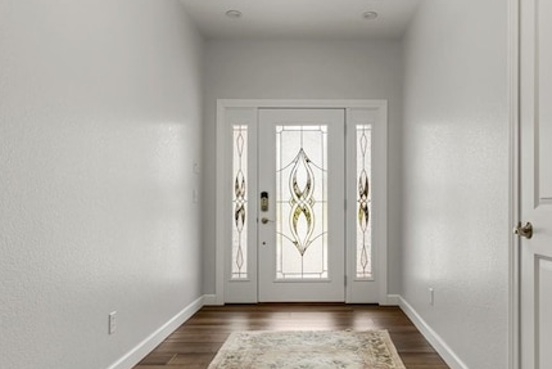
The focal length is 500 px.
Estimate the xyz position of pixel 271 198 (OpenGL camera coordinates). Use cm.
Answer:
(-4, -14, -505)

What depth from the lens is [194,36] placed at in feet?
15.4

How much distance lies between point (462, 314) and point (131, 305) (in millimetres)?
1953

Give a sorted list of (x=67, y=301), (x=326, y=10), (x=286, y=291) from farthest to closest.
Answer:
(x=286, y=291) > (x=326, y=10) > (x=67, y=301)

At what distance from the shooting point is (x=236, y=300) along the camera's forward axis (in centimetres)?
506

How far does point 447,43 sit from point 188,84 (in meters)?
2.26

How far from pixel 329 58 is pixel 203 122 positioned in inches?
55.2

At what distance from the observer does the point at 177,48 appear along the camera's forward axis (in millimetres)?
4143

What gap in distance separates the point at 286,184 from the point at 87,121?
2.71m

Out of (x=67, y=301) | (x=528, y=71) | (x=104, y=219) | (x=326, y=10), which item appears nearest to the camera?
(x=528, y=71)

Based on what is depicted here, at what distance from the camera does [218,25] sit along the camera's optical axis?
15.4ft

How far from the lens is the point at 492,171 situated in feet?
7.49

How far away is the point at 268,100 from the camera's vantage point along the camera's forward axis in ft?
16.6

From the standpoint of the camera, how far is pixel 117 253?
2890 mm

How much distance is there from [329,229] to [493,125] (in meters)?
2.88

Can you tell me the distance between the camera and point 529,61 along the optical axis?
74.2 inches

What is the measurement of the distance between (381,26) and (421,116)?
1143mm

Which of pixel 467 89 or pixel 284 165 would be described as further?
pixel 284 165

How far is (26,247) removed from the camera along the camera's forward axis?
2.02 meters

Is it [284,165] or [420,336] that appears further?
[284,165]

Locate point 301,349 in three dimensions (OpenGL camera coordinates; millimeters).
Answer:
(172, -1112, -3365)

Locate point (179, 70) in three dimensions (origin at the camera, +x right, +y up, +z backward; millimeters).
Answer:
(-773, 922, -4175)

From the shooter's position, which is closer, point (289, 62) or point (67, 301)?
point (67, 301)
